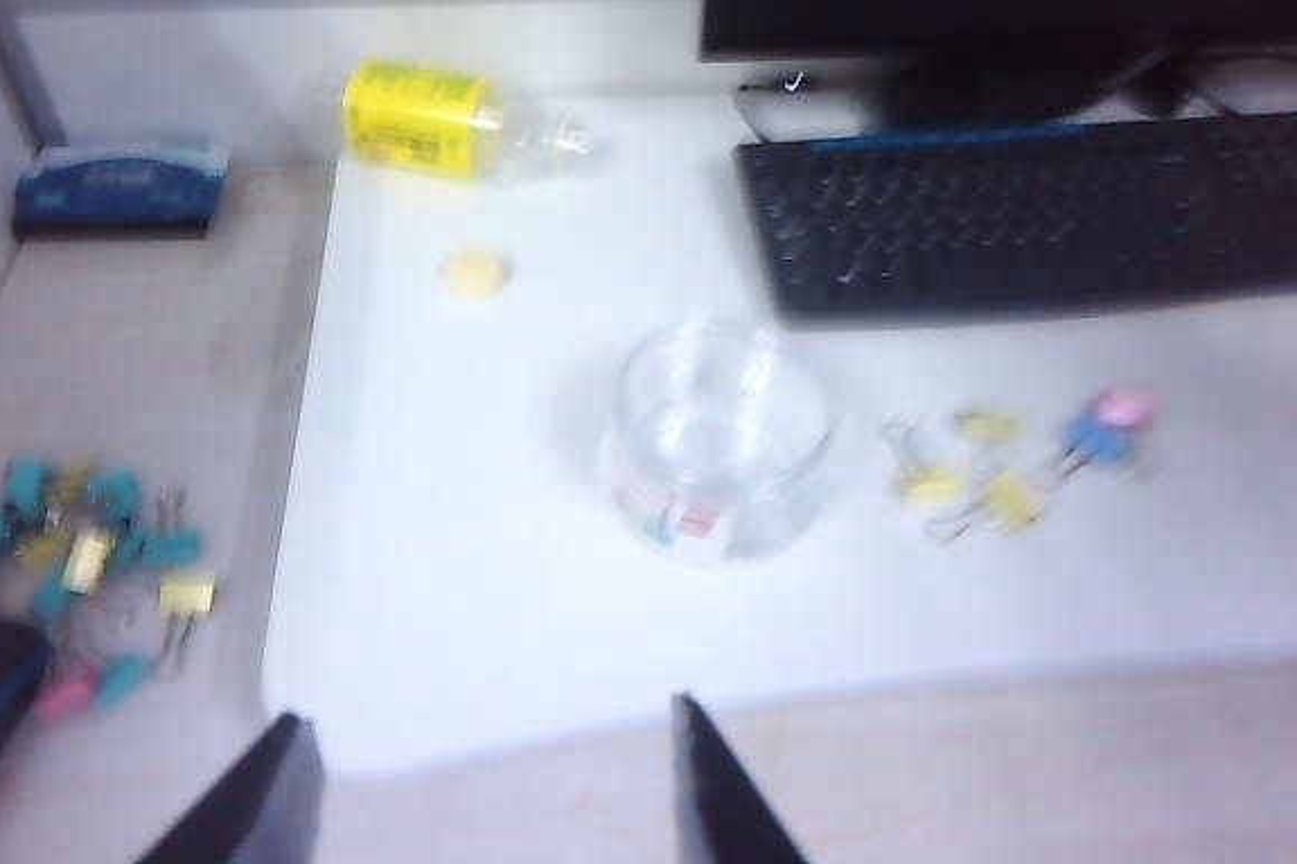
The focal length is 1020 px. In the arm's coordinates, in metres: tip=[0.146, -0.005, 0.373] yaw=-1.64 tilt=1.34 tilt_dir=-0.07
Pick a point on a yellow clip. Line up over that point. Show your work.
Yellow clip: pixel (1009, 497)
Spot straight below the gripper: below the image
Offset right in the image ≈ 0.207 m
Offset up in the image ≈ 0.262 m
Image right, in the arm's axes = (cos(yaw), sin(yaw)) = (cos(-1.64), sin(-1.64)) = (-0.069, -0.998)
Image up, in the arm's axes = (-sin(yaw), cos(yaw)) = (0.998, -0.069)
Move = offset right · image right + offset up · image up = 0.207 · (-0.069, -0.998) + 0.262 · (0.998, -0.069) = (0.247, -0.225) m
New position = tip + move = (0.146, -0.005) + (0.247, -0.225) = (0.393, -0.230) m
Distance to move = √(0.247² + (-0.225)²) = 0.334 m
Lined up before the move (within 0.02 m)? 0.334 ≥ 0.02, so no
